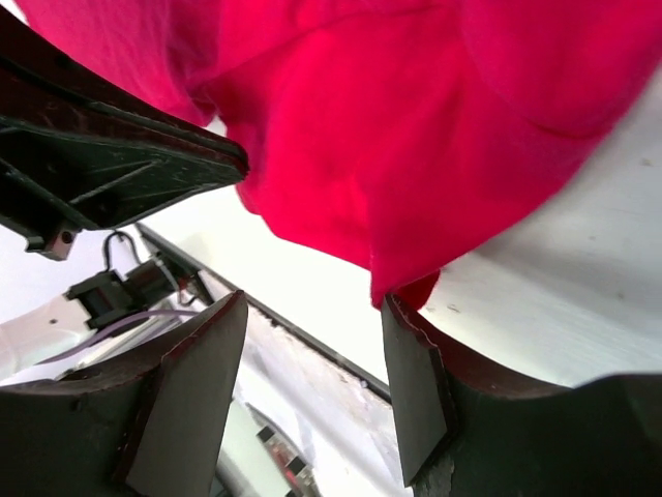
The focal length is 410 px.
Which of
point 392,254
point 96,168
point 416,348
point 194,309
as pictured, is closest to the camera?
point 416,348

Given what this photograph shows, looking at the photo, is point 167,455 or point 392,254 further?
point 392,254

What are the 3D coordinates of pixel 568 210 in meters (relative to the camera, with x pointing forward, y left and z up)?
(0.119, -0.070, 0.013)

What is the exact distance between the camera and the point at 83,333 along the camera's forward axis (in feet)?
1.621

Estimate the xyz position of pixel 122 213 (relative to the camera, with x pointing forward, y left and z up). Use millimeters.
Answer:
(201, 104, 20)

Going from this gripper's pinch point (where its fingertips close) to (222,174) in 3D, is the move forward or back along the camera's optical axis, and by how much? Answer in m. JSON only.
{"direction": "forward", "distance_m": 0.036}

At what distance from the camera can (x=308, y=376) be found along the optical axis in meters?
0.413

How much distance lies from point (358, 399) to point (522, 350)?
199mm

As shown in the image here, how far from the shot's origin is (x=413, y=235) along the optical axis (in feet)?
0.483

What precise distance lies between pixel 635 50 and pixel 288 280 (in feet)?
0.851

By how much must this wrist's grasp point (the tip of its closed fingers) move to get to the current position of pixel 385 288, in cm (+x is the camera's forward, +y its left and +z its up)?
(0.3, -2.6, 0.4)

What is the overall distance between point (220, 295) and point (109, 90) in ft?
1.160

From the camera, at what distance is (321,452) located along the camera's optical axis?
635 mm

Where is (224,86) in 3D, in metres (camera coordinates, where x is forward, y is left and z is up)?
(0.192, 0.051, 0.080)

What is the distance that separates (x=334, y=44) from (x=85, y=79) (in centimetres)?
10.4

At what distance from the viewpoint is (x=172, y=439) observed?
7.8 cm

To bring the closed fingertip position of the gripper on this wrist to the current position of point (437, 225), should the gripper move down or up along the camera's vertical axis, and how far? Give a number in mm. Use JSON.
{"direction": "up", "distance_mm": 27}

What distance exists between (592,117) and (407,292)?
0.087 meters

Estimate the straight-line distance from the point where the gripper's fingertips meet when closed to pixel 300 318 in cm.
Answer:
19.5

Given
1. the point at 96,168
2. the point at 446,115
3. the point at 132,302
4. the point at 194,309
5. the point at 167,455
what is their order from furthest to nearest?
the point at 194,309 → the point at 132,302 → the point at 96,168 → the point at 446,115 → the point at 167,455

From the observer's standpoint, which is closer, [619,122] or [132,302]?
[619,122]

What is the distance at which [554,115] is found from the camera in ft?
0.291

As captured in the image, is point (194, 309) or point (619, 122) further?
point (194, 309)

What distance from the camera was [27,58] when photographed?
0.500 feet

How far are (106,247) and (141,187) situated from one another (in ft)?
1.512

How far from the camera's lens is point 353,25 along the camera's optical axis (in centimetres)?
13.4

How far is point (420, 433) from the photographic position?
0.092 m
